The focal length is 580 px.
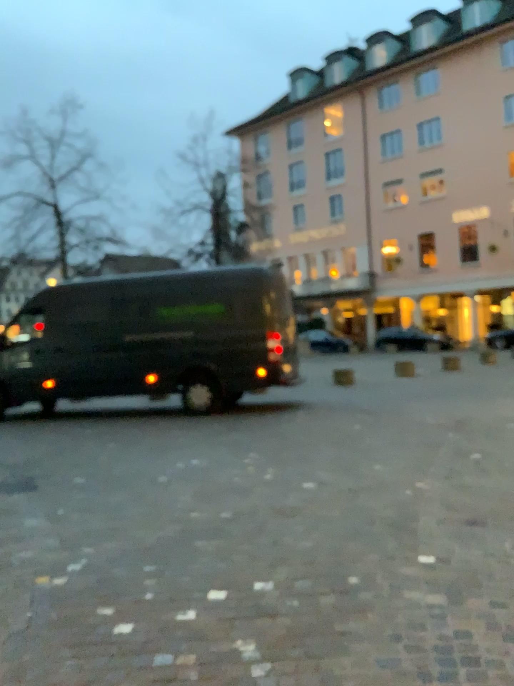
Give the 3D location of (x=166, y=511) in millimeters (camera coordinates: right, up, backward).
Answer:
(-724, -1418, -4656)

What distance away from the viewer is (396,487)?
16.0 ft

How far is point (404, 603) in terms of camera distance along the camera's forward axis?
112 inches

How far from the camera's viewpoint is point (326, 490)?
4.94 meters

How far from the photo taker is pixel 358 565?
335cm

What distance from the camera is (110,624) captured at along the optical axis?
9.30 ft

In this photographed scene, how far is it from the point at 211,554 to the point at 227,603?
706 millimetres

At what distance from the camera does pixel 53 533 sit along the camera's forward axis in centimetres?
436

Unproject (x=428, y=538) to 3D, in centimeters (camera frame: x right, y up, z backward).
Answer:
(110, -130, -370)

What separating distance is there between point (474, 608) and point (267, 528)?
5.45 ft

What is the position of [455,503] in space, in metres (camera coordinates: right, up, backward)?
(1.50, -1.27, -4.36)

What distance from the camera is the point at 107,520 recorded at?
4566 mm

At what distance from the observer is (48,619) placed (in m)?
2.95

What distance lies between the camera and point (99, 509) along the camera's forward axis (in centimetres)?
486
